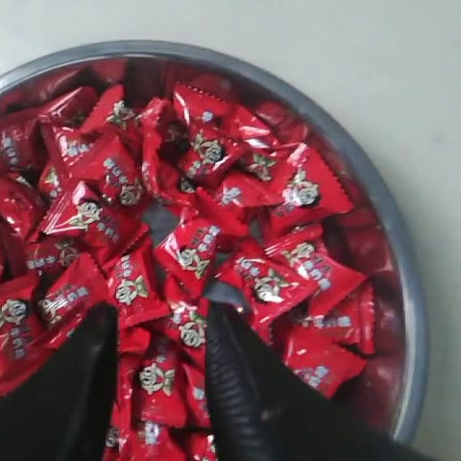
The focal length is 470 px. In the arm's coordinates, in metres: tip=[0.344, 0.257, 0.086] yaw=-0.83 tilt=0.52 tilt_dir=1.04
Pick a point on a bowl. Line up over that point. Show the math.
Bowl: at (408, 289)
Going straight down, the gripper lands at: (193, 312)
Error right in the image: about 0.084 m
Error up in the image: about 0.012 m
Image right, in the arm's axes = (cos(yaw), sin(yaw)) = (cos(-0.83), sin(-0.83)) = (0.675, -0.738)
Image up, in the arm's axes = (-sin(yaw), cos(yaw)) = (0.738, 0.675)
Move = error right * image right + error up * image up = 0.084 * (0.675, -0.738) + 0.012 * (0.738, 0.675) = (0.066, -0.054) m
Target = tip + move = (0.344, 0.257) + (0.066, -0.054) = (0.410, 0.203) m
Distance to move = sqrt(0.066^2 + (-0.054)^2) = 0.085 m
Lined up before the move (within 0.02 m)? 0.085 >= 0.02, so no
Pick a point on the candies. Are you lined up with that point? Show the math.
Candies: at (161, 376)
Going straight down, the gripper lands at: (193, 312)
Error right in the image: about -0.012 m
Error up in the image: about -0.027 m
Image right, in the arm's axes = (cos(yaw), sin(yaw)) = (cos(-0.83), sin(-0.83)) = (0.675, -0.738)
Image up, in the arm's axes = (-sin(yaw), cos(yaw)) = (0.738, 0.675)
Move = error right * image right + error up * image up = -0.012 * (0.675, -0.738) + (-0.027) * (0.738, 0.675) = (-0.028, -0.009) m
Target = tip + move = (0.344, 0.257) + (-0.028, -0.009) = (0.316, 0.248) m
Distance to move = sqrt((-0.028)^2 + (-0.009)^2) = 0.029 m
Lined up (within 0.02 m)? 0.029 >= 0.02, so no
